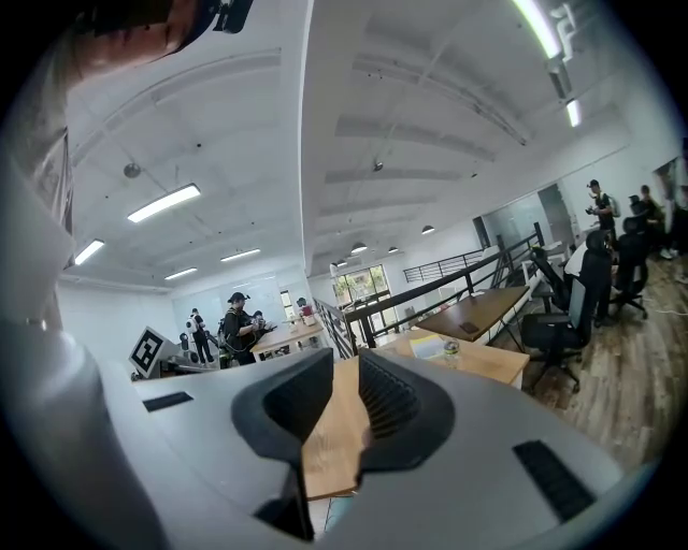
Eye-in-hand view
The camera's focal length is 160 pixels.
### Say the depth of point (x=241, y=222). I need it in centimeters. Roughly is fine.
approx. 390 centimeters

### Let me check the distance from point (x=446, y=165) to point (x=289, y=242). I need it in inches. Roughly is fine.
approx. 206 inches

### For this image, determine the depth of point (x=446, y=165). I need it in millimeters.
approx. 3362 millimeters

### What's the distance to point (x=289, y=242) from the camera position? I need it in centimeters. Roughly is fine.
approx. 532 centimeters

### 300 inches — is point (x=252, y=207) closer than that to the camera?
yep

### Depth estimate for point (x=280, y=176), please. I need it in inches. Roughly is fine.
approx. 112 inches

